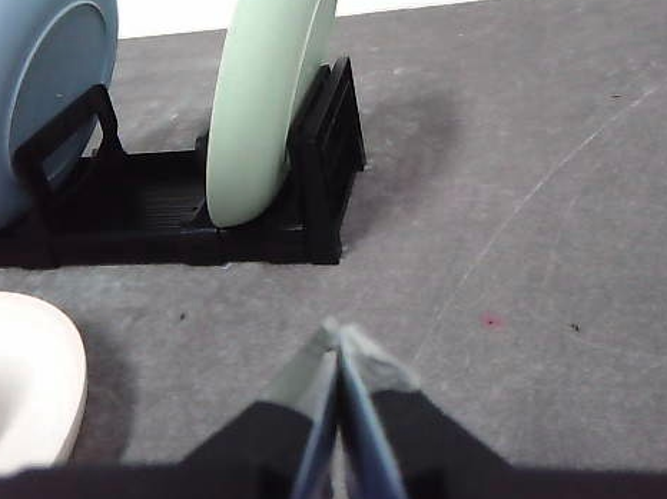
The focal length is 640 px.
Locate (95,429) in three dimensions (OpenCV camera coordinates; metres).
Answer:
(-0.106, 0.080, 0.295)

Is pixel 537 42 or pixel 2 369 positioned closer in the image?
pixel 2 369

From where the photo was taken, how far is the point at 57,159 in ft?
1.380

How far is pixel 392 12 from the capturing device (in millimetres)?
730

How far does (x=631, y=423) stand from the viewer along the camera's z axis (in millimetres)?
251

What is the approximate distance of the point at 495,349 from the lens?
293 millimetres

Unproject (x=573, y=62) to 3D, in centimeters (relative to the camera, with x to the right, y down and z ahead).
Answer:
(20.2, -15.8, 53.6)

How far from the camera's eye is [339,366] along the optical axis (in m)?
0.112

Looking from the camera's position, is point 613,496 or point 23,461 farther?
point 23,461

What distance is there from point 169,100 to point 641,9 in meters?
0.461

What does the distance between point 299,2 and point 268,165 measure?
7.9 cm

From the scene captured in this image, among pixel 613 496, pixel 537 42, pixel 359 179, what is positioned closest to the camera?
pixel 613 496

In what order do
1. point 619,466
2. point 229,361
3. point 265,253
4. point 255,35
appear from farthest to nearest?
1. point 265,253
2. point 229,361
3. point 255,35
4. point 619,466

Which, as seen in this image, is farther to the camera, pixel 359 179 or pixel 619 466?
pixel 359 179

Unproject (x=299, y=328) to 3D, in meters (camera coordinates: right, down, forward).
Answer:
(-0.017, 0.039, 0.326)

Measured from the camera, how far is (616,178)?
0.386 meters

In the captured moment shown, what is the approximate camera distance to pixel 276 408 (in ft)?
0.311

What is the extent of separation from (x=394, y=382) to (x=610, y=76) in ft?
1.558

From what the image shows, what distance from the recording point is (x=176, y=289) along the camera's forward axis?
0.369 metres

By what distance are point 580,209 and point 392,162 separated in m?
0.133

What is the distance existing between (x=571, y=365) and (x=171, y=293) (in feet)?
0.699

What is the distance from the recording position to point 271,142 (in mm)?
308

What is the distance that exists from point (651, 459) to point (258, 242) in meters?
0.221
